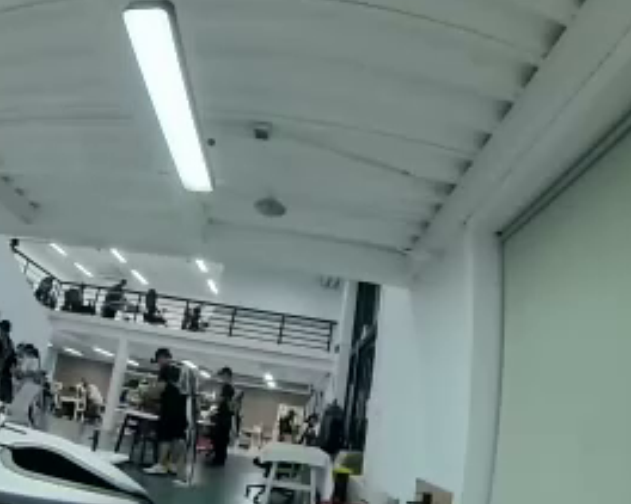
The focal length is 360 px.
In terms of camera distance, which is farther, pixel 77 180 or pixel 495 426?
pixel 77 180

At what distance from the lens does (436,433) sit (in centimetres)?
210.2

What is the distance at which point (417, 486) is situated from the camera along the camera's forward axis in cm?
213.5

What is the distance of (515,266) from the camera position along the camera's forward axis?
6.690ft

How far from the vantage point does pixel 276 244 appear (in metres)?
3.367

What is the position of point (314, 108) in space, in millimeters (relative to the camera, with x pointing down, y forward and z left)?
(-821, 2078, 7)

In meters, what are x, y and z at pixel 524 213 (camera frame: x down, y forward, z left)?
(-0.270, 2.029, -1.238)

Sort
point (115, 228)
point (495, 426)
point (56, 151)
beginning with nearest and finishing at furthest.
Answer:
1. point (495, 426)
2. point (56, 151)
3. point (115, 228)

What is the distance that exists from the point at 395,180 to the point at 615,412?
1924 mm

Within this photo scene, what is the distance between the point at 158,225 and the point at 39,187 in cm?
123.0

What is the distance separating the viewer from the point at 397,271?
3345 mm

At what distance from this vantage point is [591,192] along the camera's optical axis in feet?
4.898

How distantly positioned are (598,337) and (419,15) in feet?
5.127

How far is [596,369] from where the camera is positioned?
1.194 m

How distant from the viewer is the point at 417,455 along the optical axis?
2.305 m

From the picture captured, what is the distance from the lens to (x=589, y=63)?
1.250 meters

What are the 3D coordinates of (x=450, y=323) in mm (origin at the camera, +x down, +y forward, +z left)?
(462, 2334, -920)

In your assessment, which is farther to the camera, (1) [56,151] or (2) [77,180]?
(2) [77,180]

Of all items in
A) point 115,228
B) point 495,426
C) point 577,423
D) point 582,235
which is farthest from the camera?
point 115,228

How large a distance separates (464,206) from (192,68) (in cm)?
181.5

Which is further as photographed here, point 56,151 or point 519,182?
point 56,151

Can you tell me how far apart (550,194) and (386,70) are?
1.073m

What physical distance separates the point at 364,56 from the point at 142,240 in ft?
8.335
